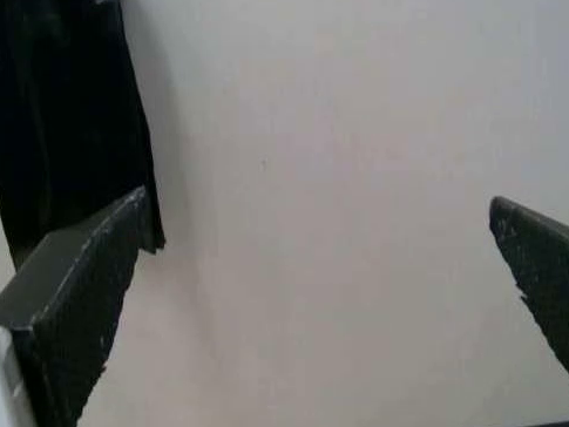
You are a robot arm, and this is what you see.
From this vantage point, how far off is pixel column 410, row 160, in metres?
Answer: 0.501
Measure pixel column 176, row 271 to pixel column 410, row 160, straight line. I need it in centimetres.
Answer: 35.4
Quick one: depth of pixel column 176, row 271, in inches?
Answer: 22.4
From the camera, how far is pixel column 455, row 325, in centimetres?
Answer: 55.9
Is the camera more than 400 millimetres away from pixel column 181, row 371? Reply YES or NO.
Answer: YES
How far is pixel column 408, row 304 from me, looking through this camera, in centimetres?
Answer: 55.6
